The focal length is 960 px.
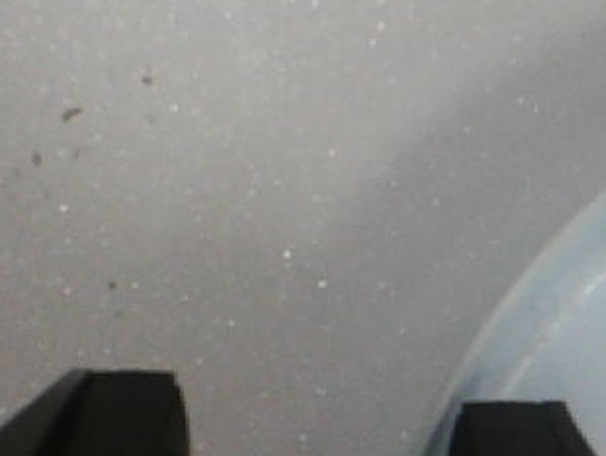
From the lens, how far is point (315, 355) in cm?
13.5

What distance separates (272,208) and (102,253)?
0.024 m

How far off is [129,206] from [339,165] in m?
0.030

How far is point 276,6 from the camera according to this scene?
0.140m

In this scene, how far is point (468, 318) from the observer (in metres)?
0.138

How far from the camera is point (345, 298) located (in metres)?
0.136

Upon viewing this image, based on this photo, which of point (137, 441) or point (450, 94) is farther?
point (450, 94)

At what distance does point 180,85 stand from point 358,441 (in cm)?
5.6

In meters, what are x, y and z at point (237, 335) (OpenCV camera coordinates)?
(-0.009, 0.015, 0.134)

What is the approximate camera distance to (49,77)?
135 millimetres

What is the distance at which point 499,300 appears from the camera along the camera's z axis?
0.138 m

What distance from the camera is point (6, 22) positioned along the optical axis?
13.5 cm

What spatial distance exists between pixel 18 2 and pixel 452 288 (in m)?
0.073

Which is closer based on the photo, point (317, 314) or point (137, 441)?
point (137, 441)

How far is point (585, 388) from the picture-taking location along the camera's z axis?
0.135 meters

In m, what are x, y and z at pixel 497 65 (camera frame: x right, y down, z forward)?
(0.029, -0.024, 0.142)

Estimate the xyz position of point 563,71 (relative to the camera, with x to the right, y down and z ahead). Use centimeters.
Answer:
(3.9, -2.3, 14.3)

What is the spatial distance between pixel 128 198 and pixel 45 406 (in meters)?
0.037

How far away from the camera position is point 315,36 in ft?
0.459

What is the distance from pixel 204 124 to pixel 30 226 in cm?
2.8

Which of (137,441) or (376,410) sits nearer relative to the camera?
(137,441)
